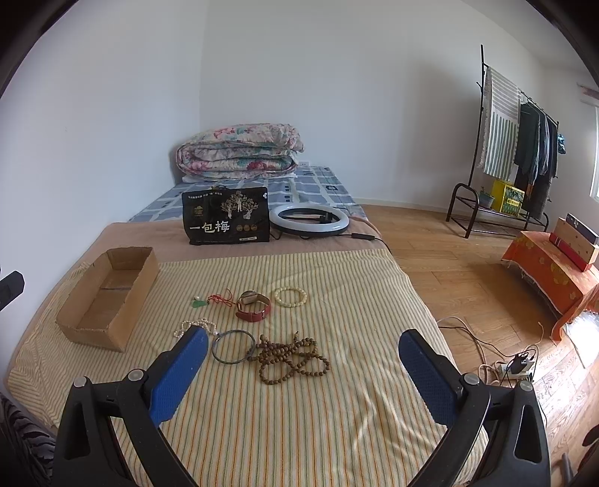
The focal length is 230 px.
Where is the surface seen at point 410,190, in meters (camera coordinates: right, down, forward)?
(0.972, -0.621, 1.827)

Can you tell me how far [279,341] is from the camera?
13.81 inches

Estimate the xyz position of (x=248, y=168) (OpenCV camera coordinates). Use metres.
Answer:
(-0.303, -0.523, 1.217)

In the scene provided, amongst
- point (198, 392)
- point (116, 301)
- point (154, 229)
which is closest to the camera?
point (198, 392)

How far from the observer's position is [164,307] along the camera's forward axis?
385 millimetres

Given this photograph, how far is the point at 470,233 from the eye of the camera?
60.96 inches

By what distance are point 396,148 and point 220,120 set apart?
141.2 cm

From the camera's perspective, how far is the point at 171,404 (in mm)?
64

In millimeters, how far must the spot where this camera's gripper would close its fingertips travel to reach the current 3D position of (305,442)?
200

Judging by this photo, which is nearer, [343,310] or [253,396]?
[253,396]

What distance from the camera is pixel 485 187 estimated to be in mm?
1510

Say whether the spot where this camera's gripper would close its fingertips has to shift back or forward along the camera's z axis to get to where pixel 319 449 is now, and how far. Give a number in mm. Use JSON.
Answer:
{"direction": "forward", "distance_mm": 77}

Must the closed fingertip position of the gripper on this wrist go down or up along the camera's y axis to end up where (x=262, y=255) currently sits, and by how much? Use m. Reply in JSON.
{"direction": "up", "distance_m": 0.049}

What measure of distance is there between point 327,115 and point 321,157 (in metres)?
0.349

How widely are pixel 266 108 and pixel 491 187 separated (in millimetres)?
2054

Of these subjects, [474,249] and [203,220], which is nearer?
[203,220]

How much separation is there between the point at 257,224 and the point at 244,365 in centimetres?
37.3

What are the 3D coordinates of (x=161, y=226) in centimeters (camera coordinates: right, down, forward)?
(-47.9, -11.5, 67.8)

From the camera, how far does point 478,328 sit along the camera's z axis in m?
0.741

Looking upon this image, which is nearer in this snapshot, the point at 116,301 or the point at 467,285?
the point at 116,301

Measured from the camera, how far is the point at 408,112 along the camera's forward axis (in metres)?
1.447

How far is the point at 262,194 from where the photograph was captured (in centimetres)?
55.9

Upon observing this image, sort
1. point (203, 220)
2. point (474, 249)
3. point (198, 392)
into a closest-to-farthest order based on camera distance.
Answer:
point (198, 392), point (203, 220), point (474, 249)

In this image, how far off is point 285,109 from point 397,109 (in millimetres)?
896

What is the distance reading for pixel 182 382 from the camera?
0.247ft

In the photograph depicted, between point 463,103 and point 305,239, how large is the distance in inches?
83.30

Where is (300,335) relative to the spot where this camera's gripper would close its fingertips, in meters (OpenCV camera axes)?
(-0.002, 0.085, 0.231)
